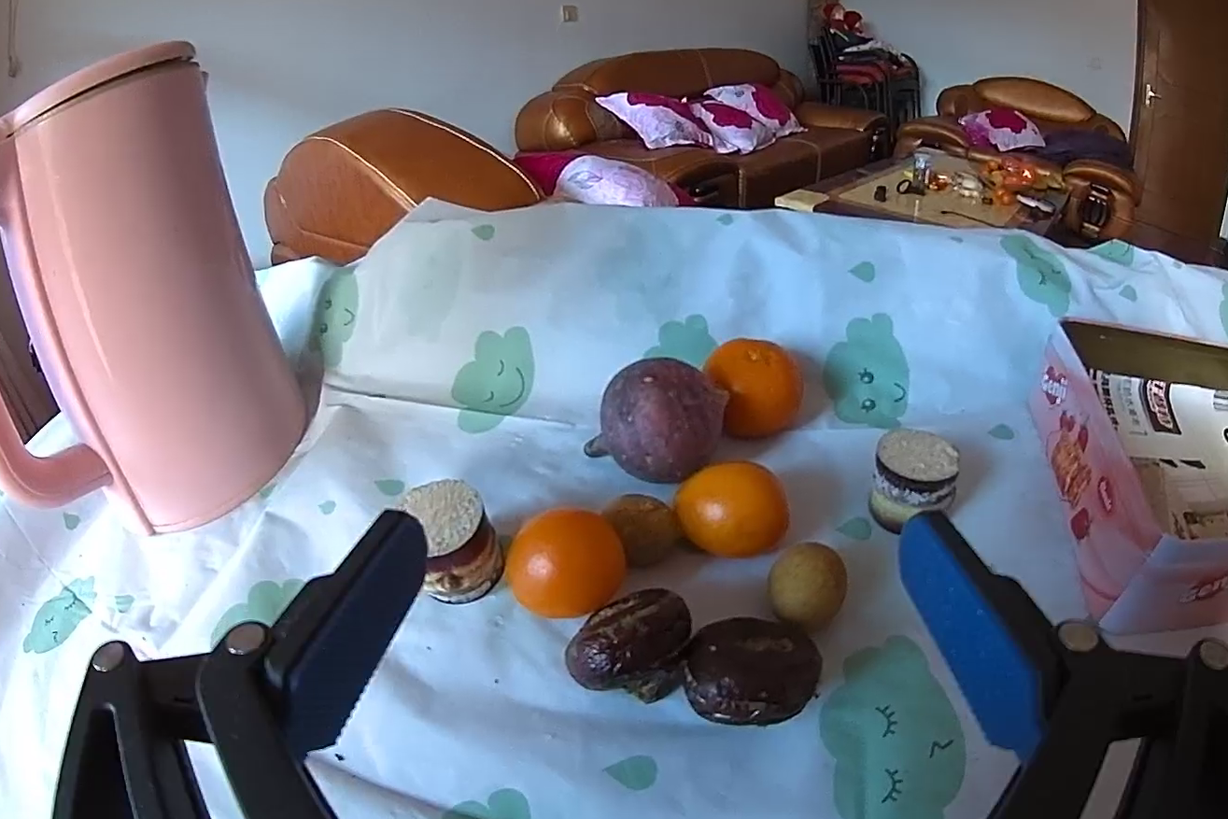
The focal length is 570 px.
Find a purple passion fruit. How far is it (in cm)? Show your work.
Location: (661, 420)
Edges: (604, 391), (717, 448)
Size in pixels = sqrt((717 - 604)^2 + (448 - 391)^2) = 127 px
Real size: about 4.8 cm
Depth = focal length * real size / size in pixels = 570 * 4.8 / 127 = 21.5 cm
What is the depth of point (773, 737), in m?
0.134
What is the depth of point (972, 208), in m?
1.591
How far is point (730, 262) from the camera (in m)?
0.298
